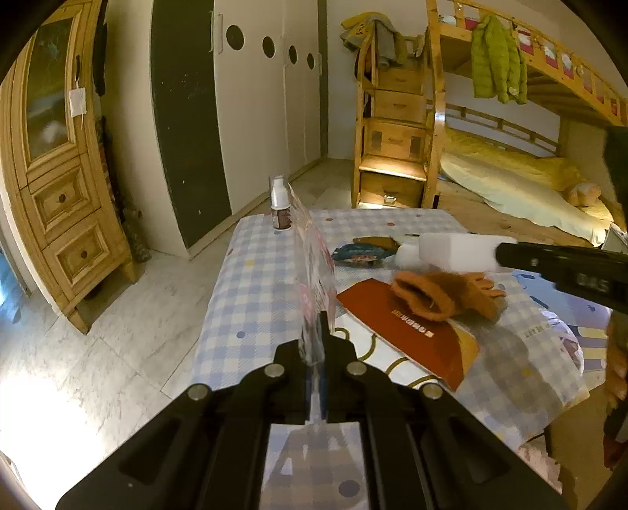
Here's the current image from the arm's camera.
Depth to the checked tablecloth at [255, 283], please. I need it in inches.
11.8 inches.
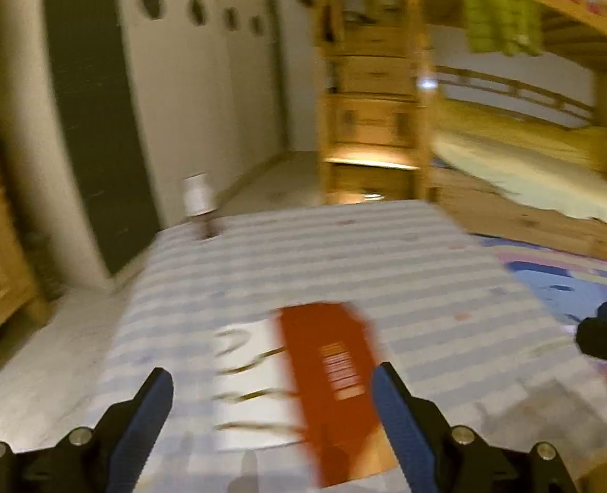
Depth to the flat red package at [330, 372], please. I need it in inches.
8.6 inches.
